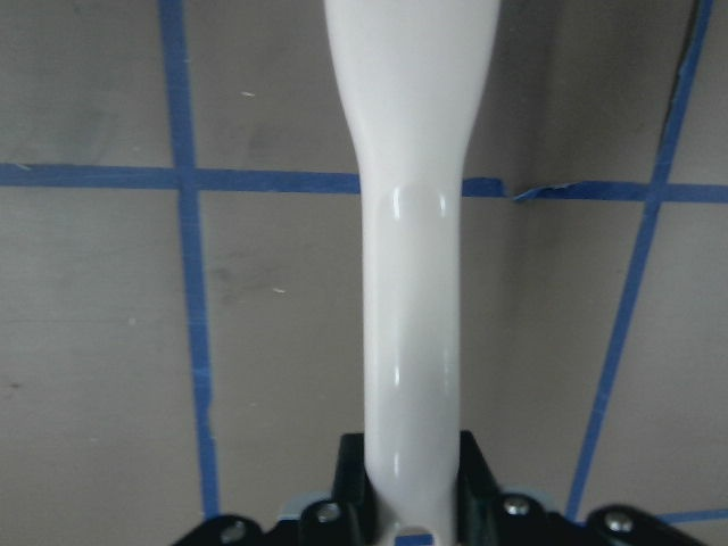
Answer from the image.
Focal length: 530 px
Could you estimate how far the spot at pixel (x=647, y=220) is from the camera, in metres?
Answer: I'd say 0.281 metres.
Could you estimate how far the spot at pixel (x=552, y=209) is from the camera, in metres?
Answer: I'd say 0.272 metres.
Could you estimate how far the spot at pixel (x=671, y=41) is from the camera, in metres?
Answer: I'd say 0.244 metres.
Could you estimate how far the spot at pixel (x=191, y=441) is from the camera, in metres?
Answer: I'd say 0.298 metres.
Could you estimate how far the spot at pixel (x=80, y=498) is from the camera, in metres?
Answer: I'd say 0.303 metres.
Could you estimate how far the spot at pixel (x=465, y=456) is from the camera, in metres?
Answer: I'd say 0.140 metres.
